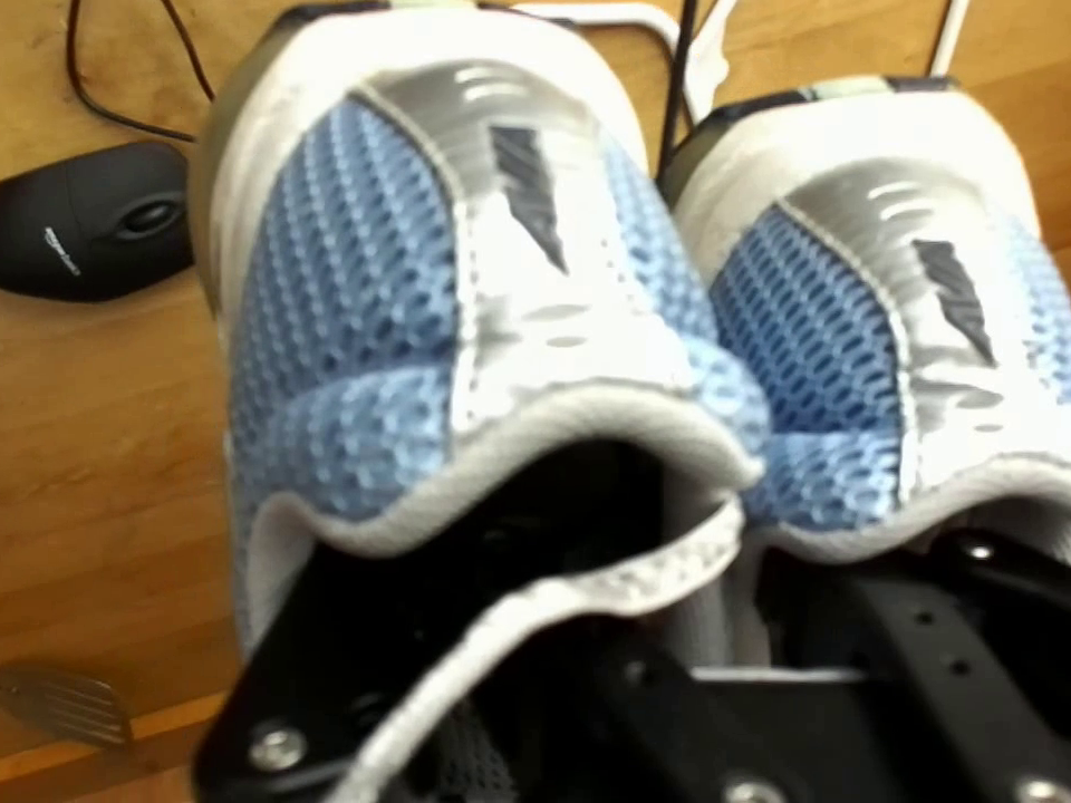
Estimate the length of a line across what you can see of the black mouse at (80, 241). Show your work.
Actual size ≈ 5.9 cm
Edge pixels: (63, 161), (94, 300)
Size in the image = √((94 − 63)² + (300 − 161)²) = 142 px
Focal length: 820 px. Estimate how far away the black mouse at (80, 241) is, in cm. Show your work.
Depth = focal length × actual size ÷ size in the image = 820 × 5.9 ÷ 142 = 34.1 cm
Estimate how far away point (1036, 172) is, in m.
0.447
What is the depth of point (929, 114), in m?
0.150
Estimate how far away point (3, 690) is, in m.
0.507
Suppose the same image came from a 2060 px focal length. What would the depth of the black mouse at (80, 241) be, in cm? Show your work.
Depth = focal length × actual size ÷ size in the image = 2060 × 5.9 ÷ 142 = 85.6 cm
